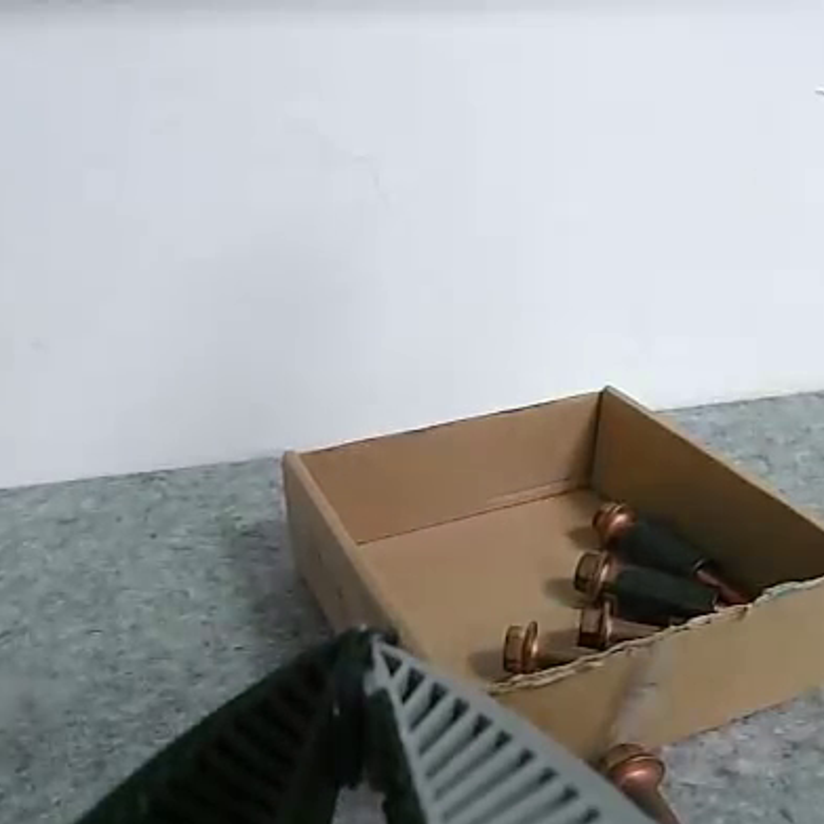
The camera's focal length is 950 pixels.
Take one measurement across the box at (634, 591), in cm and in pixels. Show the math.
Actual span ≈ 19.0 cm
Opposite edges: (351, 443), (816, 686)
Apparent span = sqrt((816 - 351)^2 + (686 - 443)^2) = 525 px
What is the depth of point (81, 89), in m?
0.389
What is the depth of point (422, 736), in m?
0.108
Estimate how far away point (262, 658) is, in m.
0.342
